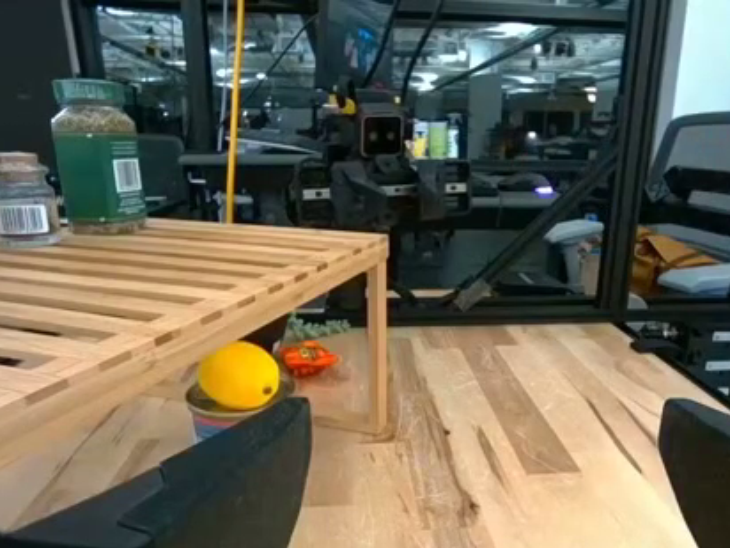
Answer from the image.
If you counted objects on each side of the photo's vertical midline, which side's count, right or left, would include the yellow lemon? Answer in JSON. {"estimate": "left"}
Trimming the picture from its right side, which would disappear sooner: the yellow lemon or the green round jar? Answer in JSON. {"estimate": "the yellow lemon"}
